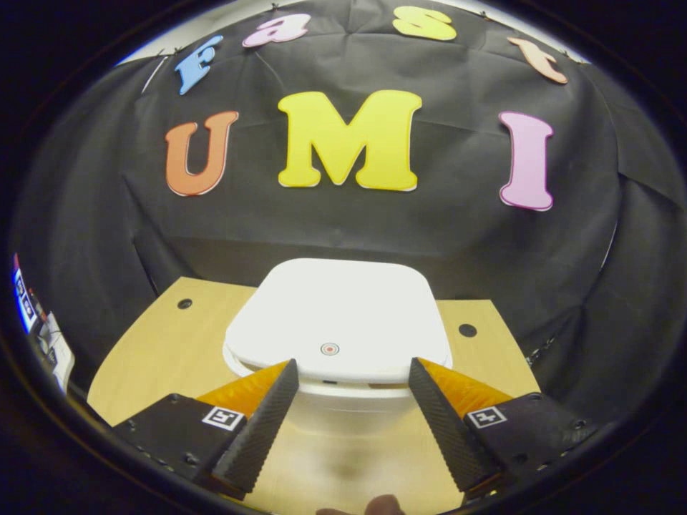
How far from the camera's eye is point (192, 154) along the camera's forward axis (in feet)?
1.701

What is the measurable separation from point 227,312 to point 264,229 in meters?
0.290

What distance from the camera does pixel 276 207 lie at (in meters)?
0.568

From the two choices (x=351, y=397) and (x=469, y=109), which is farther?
(x=469, y=109)

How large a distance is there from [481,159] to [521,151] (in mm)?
120

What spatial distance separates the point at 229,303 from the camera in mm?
615

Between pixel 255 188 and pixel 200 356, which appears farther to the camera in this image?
pixel 255 188

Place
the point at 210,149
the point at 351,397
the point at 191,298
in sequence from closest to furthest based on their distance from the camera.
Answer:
the point at 351,397
the point at 210,149
the point at 191,298

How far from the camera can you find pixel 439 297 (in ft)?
2.127

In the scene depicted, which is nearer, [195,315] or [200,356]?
[200,356]

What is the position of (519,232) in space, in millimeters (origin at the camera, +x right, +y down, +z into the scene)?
(465, -81, 475)

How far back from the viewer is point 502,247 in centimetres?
51.3

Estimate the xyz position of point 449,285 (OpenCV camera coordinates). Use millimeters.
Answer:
(309, 89, 615)

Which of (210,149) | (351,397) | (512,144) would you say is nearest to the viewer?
(351,397)

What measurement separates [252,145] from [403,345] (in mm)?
608

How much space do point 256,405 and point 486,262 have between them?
64.7cm

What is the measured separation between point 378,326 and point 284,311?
88mm

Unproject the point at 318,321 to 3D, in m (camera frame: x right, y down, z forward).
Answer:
(-0.022, 0.063, 0.194)

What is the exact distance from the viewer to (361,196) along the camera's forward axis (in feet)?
1.737

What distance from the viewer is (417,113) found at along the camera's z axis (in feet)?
1.360

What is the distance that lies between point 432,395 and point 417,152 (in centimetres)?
52.8

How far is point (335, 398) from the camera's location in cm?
14.2

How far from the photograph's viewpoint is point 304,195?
547 mm
